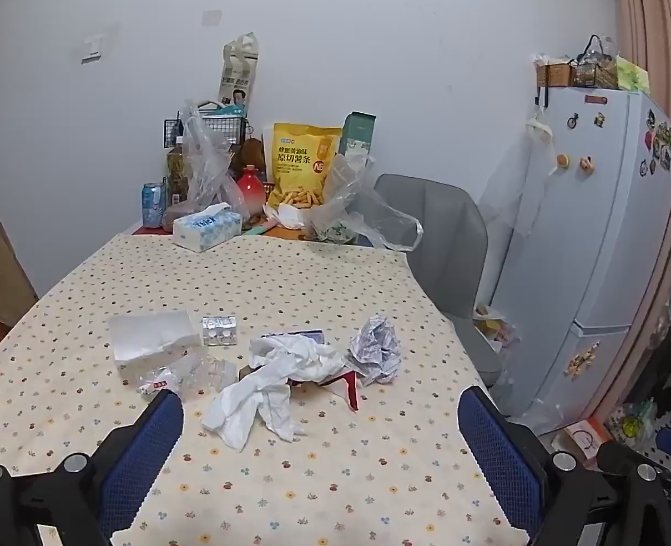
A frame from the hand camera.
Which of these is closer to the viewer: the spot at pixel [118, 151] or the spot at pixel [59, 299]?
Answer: spot at pixel [59, 299]
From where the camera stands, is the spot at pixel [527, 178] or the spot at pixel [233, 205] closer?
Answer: spot at pixel [233, 205]
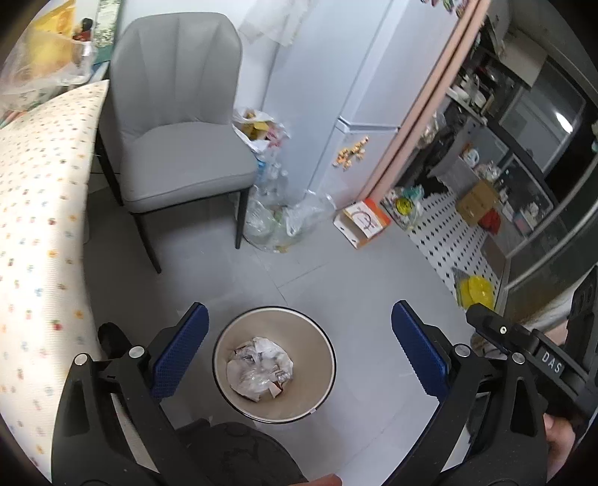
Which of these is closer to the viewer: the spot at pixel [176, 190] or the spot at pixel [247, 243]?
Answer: spot at pixel [176, 190]
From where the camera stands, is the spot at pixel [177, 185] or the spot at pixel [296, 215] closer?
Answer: spot at pixel [177, 185]
